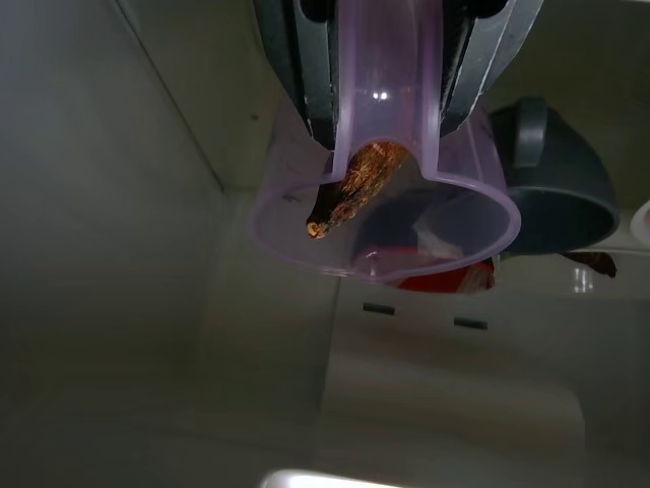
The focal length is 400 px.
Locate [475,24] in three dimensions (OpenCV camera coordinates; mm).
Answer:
(26, -39, 68)

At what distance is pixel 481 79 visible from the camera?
7.7 centimetres

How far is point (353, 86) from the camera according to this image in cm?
8.9

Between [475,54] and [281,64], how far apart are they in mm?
36

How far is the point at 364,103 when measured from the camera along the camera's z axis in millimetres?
95

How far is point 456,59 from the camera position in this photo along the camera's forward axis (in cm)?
7.4

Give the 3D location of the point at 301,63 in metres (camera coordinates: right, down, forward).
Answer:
(-0.004, -0.035, 0.073)

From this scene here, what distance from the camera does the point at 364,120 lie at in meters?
0.097

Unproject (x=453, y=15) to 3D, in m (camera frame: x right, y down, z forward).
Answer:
(0.023, -0.041, 0.070)

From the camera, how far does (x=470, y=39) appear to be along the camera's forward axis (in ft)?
0.227

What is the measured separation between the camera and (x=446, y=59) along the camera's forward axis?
7.7 centimetres

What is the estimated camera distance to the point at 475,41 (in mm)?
70

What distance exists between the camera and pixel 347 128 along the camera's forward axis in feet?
0.290
